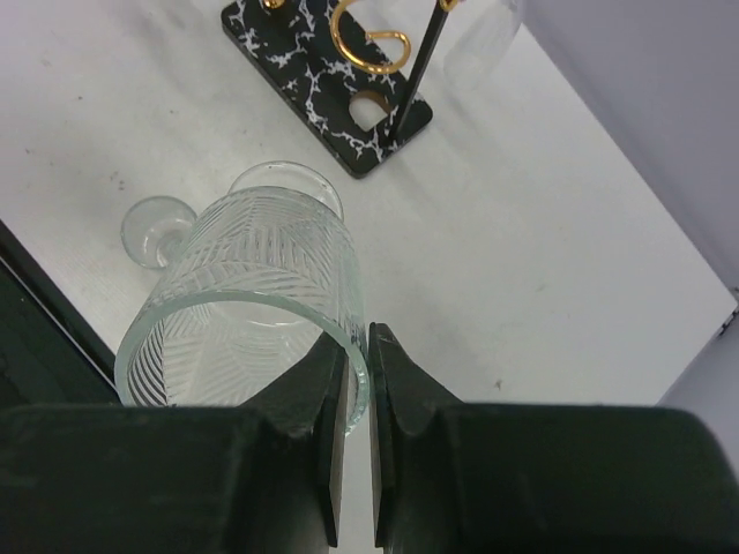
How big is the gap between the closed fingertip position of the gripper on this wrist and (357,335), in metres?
0.021

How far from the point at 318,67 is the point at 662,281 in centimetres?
56.0

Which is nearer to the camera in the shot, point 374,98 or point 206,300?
point 206,300

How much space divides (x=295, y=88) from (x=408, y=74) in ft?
0.510

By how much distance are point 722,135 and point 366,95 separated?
0.448 m

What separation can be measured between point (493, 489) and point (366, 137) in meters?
0.558

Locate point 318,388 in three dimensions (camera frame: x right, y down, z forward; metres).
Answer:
(-0.010, 0.022, 0.088)

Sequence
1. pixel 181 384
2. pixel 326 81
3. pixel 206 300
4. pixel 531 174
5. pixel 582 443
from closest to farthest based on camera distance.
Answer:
pixel 582 443 → pixel 206 300 → pixel 181 384 → pixel 326 81 → pixel 531 174

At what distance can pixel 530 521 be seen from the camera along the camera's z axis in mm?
29

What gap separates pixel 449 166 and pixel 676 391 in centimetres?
45.3

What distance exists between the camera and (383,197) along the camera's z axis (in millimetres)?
571

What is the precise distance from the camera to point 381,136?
56.2 centimetres

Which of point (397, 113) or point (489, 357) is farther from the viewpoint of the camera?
point (489, 357)

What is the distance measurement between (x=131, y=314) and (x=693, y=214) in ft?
2.521

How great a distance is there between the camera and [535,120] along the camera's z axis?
63.6 centimetres

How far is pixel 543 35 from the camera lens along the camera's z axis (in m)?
0.656

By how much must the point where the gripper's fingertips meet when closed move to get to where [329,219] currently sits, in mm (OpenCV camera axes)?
(-11, -39, 13)

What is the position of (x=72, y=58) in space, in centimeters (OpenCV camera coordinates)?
(-33.4, -24.6, 50.9)

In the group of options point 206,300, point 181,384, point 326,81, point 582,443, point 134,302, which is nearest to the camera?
point 582,443

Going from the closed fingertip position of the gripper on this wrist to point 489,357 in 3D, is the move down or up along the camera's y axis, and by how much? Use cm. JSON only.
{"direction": "down", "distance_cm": 8.4}

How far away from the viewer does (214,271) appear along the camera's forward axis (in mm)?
114

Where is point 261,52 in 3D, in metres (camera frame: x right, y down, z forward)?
(-0.127, -0.267, 0.541)

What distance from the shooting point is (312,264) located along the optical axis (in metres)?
0.131

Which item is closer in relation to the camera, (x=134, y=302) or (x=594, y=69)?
(x=134, y=302)

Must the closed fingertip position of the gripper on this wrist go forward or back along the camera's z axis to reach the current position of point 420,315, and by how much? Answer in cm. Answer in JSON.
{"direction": "forward", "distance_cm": 41.2}

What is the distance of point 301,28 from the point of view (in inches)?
21.89

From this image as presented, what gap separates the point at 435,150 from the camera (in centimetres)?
59.6
